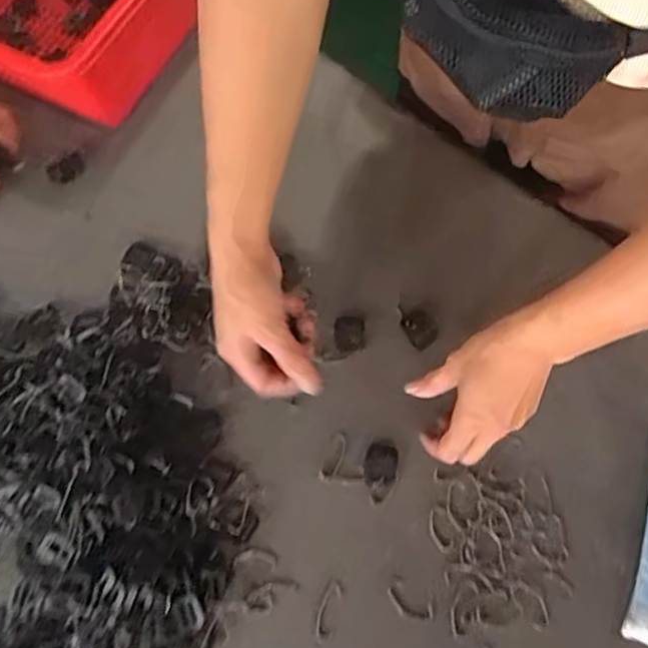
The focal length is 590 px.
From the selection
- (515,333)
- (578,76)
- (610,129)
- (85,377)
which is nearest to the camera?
(578,76)

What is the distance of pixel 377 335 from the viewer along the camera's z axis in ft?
1.713

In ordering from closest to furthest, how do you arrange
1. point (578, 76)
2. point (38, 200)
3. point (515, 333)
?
point (578, 76)
point (515, 333)
point (38, 200)

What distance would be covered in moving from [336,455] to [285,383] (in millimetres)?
82

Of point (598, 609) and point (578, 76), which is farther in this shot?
point (598, 609)

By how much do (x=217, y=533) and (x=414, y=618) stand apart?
0.161 meters

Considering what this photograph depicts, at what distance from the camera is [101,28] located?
0.476 metres

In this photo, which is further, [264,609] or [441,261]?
[441,261]

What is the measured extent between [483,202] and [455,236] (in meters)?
0.043

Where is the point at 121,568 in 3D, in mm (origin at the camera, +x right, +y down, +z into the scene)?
(-142, 174, 474)

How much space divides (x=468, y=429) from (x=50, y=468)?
12.69 inches

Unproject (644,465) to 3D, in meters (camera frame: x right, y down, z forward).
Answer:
(0.263, 0.113, 0.468)

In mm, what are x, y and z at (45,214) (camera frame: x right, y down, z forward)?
(-251, -104, 570)

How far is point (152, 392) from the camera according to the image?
51.6cm

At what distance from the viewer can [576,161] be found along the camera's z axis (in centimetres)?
48.8

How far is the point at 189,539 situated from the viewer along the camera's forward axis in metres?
0.484

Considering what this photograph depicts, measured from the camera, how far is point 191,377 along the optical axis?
52.4cm

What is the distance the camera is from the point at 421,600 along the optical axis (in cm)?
46.6

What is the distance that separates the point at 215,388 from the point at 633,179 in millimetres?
395

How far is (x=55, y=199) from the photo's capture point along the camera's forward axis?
0.575m

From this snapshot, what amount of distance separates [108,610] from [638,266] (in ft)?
1.407

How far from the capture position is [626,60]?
12.84 inches

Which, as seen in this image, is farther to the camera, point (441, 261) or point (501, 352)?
point (441, 261)
